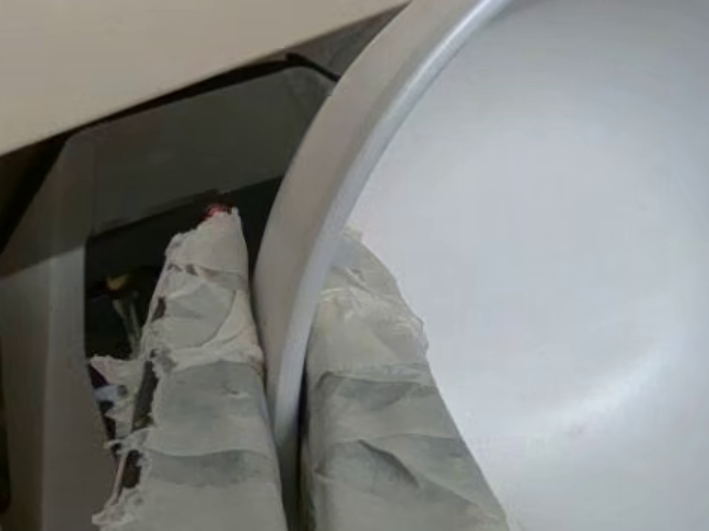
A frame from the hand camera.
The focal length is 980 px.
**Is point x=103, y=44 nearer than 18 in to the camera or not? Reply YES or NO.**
YES

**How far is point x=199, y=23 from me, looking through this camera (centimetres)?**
20.9 cm, roughly.

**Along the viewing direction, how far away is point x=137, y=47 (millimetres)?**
Close to 205 mm.

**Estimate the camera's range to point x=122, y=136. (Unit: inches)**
Maybe 33.1 in.

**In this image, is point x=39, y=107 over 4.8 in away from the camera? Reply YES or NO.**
YES

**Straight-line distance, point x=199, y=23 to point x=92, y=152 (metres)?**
Best guess: 0.659 m.

